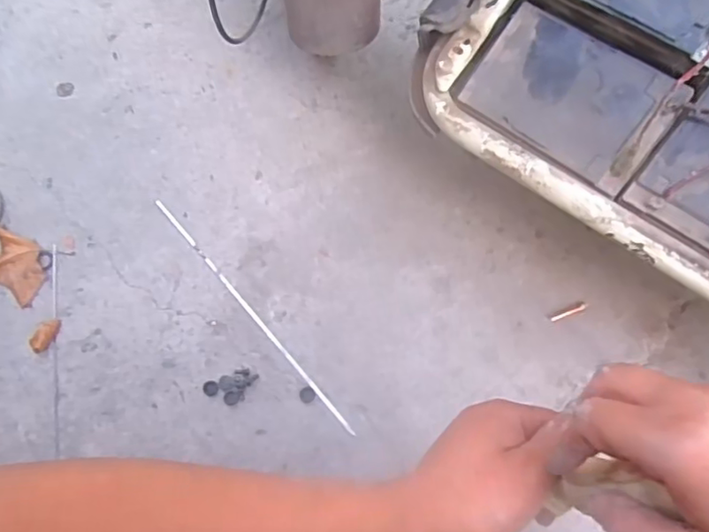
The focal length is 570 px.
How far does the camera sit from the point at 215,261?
0.65 meters

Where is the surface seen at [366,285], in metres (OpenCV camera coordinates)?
(0.013, 0.021, 0.627)

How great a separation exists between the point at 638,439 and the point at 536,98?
30.7cm

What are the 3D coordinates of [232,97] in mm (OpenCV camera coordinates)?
(-158, -217, 720)

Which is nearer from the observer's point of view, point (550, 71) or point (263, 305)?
point (550, 71)

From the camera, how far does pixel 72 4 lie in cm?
76.6

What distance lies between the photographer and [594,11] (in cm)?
42.6

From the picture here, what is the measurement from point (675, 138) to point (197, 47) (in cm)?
58.1

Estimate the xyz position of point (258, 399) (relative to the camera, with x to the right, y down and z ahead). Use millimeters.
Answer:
(-100, 139, 597)

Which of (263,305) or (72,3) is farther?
(72,3)

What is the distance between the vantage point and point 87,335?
2.053ft

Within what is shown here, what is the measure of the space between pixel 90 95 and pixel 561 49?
58.2 cm

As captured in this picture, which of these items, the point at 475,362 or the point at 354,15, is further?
the point at 475,362

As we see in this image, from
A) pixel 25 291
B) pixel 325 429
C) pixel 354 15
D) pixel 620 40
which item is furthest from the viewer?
pixel 25 291

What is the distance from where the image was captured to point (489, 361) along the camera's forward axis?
0.60m

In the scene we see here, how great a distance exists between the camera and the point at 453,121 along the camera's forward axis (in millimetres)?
473

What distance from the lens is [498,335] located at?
60.8 centimetres

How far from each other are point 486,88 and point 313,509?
1.128ft

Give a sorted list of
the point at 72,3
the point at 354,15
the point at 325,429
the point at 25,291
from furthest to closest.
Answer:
1. the point at 72,3
2. the point at 25,291
3. the point at 325,429
4. the point at 354,15

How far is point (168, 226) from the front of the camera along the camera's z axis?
2.175 ft

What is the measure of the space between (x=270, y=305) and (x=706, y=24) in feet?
1.51

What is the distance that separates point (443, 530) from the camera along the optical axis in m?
0.29

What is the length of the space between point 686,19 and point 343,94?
0.40m
